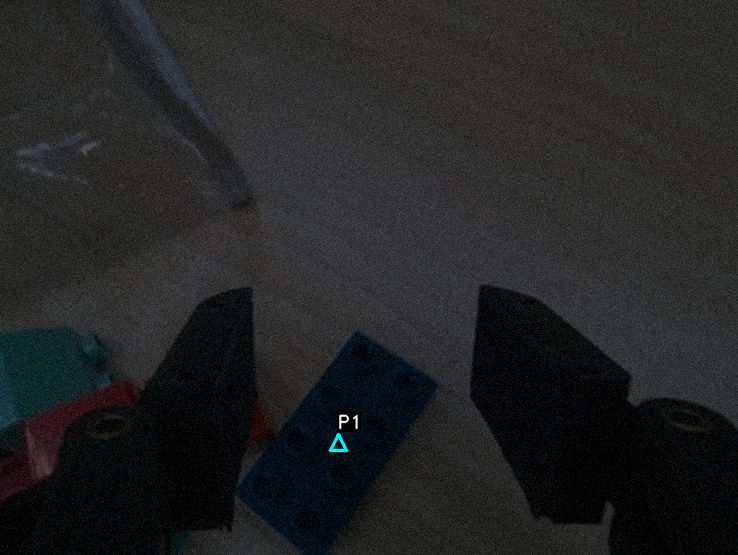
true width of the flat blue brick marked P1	3.2 cm.
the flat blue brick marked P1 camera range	16.0 cm.
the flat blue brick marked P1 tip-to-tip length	6.3 cm.
